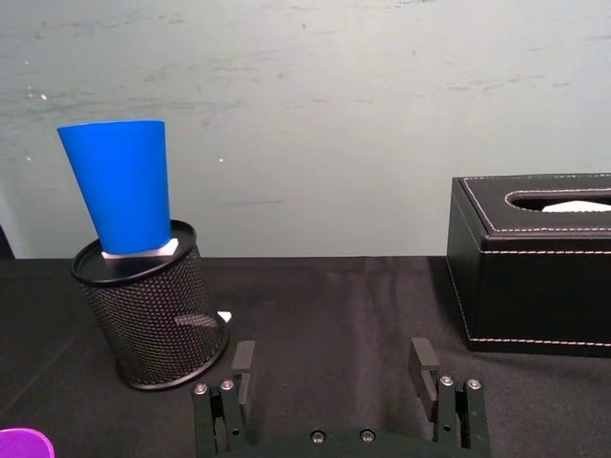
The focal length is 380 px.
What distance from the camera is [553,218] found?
25.6 centimetres

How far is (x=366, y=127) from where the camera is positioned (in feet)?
2.104

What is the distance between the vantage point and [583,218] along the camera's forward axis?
0.826 ft

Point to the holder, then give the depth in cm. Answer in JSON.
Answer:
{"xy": [154, 316], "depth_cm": 24.0}

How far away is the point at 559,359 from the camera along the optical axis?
0.262 m

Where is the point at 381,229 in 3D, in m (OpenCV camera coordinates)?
(0.147, 0.000, 0.720)

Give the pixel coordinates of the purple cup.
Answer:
(24,444)

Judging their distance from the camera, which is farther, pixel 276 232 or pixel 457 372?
pixel 276 232

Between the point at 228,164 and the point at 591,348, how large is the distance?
0.596m

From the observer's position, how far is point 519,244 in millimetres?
239

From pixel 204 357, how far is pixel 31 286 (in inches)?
11.00

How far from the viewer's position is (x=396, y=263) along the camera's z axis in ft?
1.288

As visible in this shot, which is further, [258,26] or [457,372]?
[258,26]

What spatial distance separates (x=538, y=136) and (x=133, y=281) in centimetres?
64.9

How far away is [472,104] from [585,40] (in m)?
0.170

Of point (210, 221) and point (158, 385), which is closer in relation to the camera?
point (158, 385)

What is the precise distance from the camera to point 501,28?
0.554 metres

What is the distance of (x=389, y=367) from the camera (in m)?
0.269

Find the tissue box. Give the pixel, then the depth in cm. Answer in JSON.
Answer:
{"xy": [535, 262], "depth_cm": 24.2}

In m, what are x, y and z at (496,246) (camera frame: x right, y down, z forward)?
(0.124, 0.011, 0.242)
